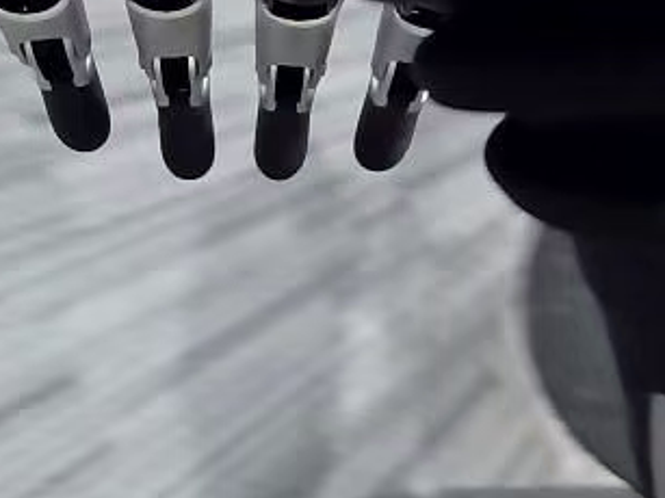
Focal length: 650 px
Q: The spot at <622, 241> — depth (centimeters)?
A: 6.1 cm
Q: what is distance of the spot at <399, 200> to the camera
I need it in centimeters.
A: 82.3 cm
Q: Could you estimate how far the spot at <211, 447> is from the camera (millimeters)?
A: 564 mm
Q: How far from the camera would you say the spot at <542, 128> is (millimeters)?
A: 63 mm
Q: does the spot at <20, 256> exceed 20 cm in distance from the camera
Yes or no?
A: yes
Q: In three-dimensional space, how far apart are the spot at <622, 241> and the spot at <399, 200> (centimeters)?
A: 76.7 cm
